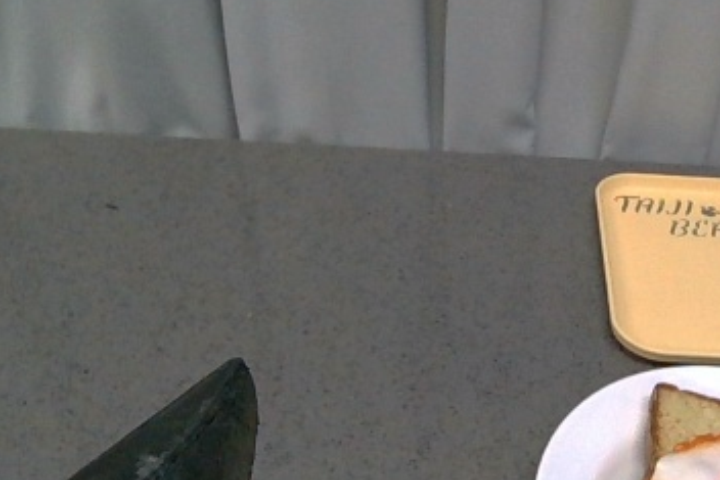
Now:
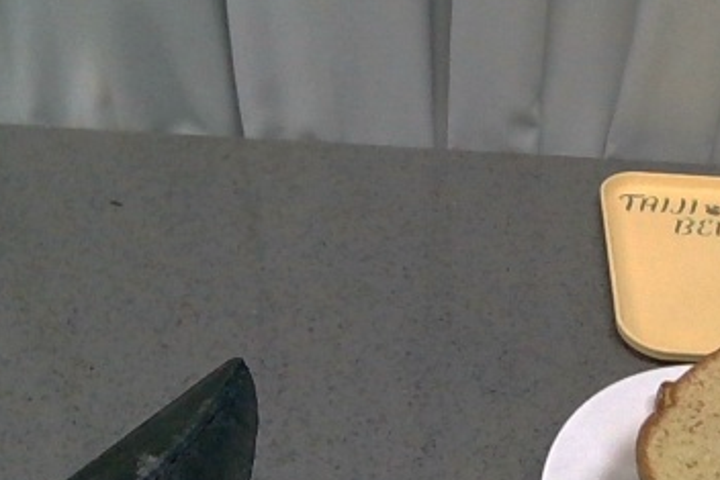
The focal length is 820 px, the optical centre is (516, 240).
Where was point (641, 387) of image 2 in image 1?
[635, 388]
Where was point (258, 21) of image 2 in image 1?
[253, 24]
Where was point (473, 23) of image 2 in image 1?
[468, 25]
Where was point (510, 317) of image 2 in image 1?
[505, 319]
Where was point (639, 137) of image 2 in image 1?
[634, 139]
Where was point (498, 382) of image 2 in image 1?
[492, 384]
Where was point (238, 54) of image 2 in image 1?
[233, 56]
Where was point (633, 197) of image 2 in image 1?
[628, 198]
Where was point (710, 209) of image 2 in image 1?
[706, 210]
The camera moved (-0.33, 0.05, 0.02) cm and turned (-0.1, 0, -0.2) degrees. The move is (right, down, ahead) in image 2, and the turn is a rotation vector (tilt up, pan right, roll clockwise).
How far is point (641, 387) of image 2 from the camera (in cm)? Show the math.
Same point in image 1: (635, 388)
Lens distortion: small
Corrected for the turn = (635, 388) rotated by (0.1, 0, 0.2) degrees = (634, 387)
Parallax in x = 634 - 641 = -7 px, too small to triangulate
Estimated depth: about 45.5 cm
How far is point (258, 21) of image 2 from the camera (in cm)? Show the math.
Same point in image 1: (253, 24)
Lens distortion: small
Corrected for the turn = (253, 24) rotated by (0.1, 0, 0.2) degrees = (254, 22)
Parallax in x = 254 - 258 = -4 px, too small to triangulate
Estimated depth: about 68.4 cm
